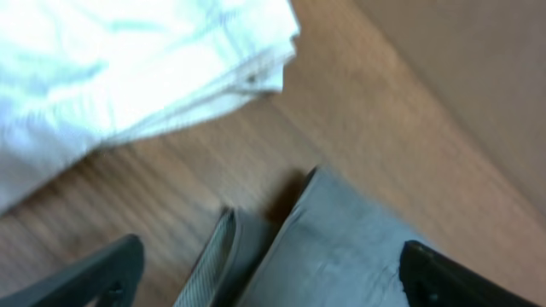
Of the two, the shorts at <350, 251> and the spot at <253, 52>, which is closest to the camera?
the spot at <253, 52>

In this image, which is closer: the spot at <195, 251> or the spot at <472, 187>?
the spot at <195, 251>

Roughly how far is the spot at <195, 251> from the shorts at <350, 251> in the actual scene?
11.6 cm

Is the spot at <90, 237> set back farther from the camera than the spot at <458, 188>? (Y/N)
N

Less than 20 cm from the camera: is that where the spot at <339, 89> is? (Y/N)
N

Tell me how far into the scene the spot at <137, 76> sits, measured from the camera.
15.5 cm

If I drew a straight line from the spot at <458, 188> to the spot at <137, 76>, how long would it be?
31.0 cm

